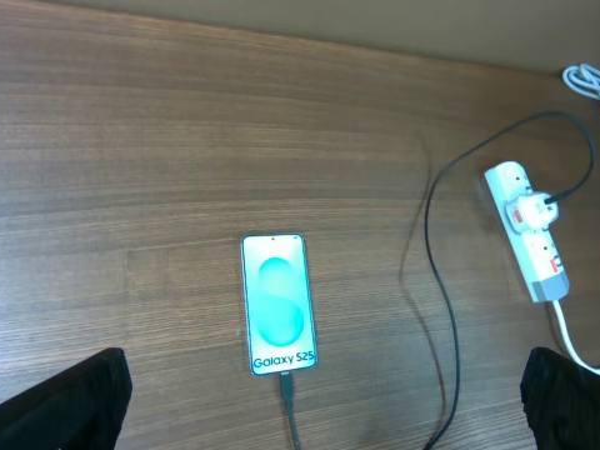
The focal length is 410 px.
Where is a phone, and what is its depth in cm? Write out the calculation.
Location: (283, 343)
Endpoints: (273, 235), (284, 371)
Size in pixels = √((284 - 273)² + (371 - 235)²) = 136 px
True size ≈ 14.5 cm
Distance from the camera = focal length × true size / size in pixels = 410 × 14.5 / 136 = 43.7 cm
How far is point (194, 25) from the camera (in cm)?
49.9
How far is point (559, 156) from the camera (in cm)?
68.5
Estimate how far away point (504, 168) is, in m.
0.591
